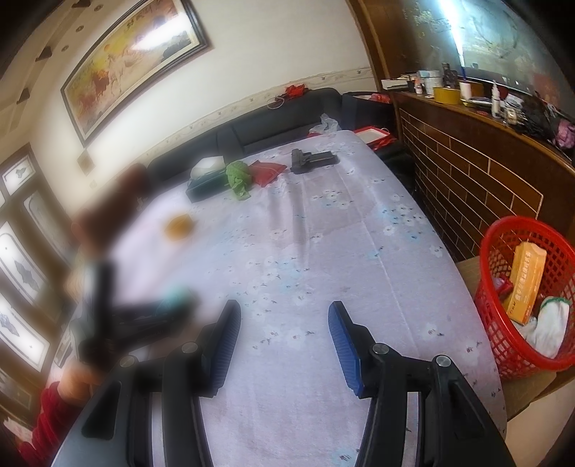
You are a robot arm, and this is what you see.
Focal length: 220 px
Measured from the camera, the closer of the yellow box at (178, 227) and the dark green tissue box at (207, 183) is the yellow box.
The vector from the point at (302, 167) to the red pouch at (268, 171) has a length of 3.6 inches.
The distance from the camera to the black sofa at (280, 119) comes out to 54.1 inches.
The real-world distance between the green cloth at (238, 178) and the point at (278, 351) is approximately 17.6 inches.
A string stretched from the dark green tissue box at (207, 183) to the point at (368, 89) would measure 62.3 inches.
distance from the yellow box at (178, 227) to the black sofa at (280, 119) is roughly 50.1 inches
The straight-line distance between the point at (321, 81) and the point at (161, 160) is 60.0 inches.
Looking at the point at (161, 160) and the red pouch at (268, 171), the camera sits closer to the red pouch at (268, 171).
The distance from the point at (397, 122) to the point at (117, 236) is 88.5 inches.
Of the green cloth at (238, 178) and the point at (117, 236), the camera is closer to the green cloth at (238, 178).
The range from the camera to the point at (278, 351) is 8.6 inches.
